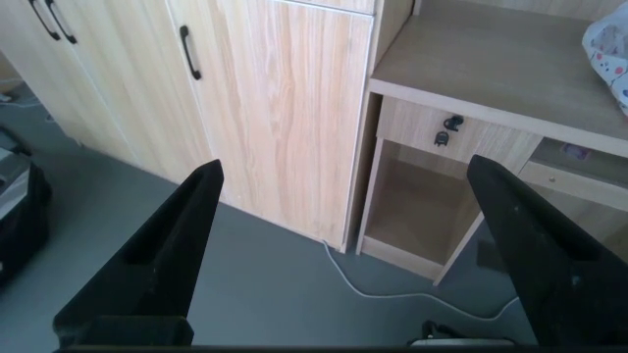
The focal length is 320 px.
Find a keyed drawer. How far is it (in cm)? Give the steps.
Location: (413, 123)
Endpoints: (380, 117), (518, 153)
Apparent size = √((518 − 380)² + (153 − 117)²) = 143 px
Real size ≈ 27.2 cm
Depth = focal length × real size / apparent size = 320 × 27.2 / 143 = 60.9 cm
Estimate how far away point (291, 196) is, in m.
1.029
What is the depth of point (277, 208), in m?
1.120
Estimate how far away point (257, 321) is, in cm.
104.8
